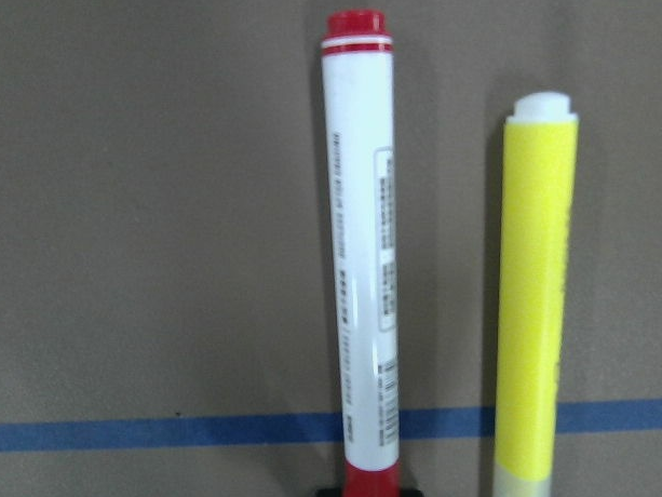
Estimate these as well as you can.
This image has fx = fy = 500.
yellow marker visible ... Yes
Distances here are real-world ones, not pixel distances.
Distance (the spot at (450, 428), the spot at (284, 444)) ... 2.0 inches
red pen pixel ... (360, 258)
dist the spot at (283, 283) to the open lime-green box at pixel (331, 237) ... Open lime-green box not found
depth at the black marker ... Not in view
